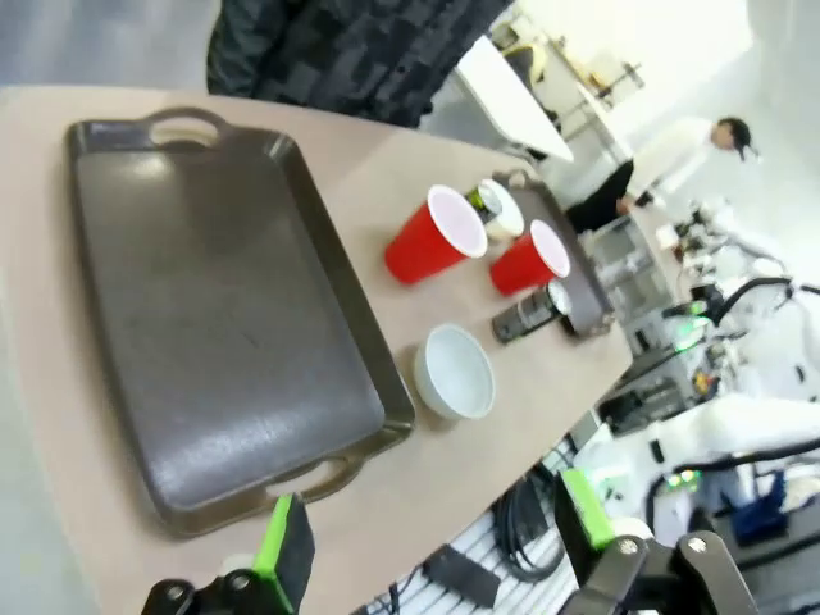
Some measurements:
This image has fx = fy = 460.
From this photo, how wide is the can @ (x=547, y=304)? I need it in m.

0.046 metres wide.

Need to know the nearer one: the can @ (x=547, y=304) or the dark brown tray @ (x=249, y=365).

The dark brown tray sits closer.

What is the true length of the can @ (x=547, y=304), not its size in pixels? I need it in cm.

It's about 13.0 centimetres long.

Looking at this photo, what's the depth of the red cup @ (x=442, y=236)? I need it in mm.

Roughly 523 millimetres from the viewpoint.

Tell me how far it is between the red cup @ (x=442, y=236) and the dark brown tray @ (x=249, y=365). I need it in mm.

It's about 257 millimetres.

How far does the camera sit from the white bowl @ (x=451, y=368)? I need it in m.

It's 0.583 metres away.

